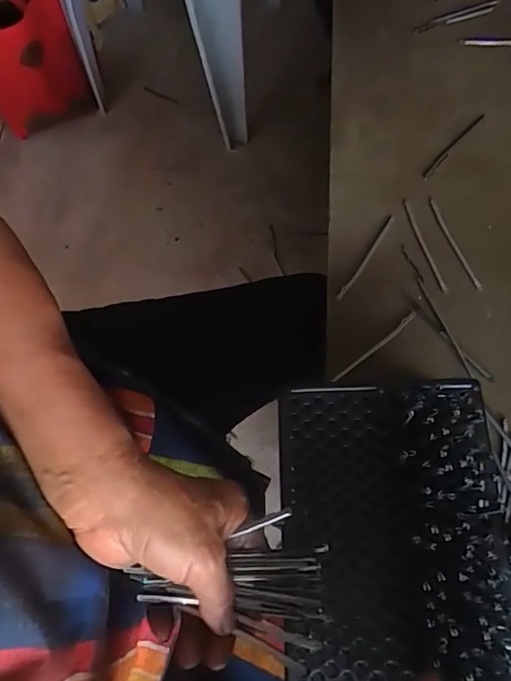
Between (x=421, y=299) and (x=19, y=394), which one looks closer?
(x=19, y=394)

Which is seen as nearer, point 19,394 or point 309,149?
point 19,394

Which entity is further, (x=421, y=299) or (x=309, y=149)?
(x=309, y=149)

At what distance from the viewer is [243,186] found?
1134 millimetres

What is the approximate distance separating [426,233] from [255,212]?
0.652 metres

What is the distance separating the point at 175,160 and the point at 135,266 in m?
0.301

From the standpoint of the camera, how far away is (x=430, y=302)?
1.562 ft

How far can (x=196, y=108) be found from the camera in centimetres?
117.1

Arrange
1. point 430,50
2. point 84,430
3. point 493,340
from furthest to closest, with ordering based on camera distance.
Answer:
point 430,50
point 493,340
point 84,430

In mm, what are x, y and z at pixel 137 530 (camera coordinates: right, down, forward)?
(-60, 96, 249)

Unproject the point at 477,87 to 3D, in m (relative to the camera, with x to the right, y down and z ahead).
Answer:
(0.254, -0.289, 0.562)

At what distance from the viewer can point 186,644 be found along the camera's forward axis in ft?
0.951

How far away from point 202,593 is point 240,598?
0.125ft

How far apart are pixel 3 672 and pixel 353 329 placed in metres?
0.357

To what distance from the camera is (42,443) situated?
0.262 meters

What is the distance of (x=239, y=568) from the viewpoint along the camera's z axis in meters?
0.295

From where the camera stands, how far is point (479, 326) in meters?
0.466

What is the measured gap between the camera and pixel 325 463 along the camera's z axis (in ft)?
1.132

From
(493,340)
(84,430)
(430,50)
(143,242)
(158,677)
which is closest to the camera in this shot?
(84,430)

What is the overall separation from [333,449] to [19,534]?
0.662ft

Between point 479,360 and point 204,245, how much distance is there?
0.754 metres

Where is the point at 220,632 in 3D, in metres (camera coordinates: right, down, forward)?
(-0.020, 0.166, 0.279)

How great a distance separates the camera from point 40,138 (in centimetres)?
115.0
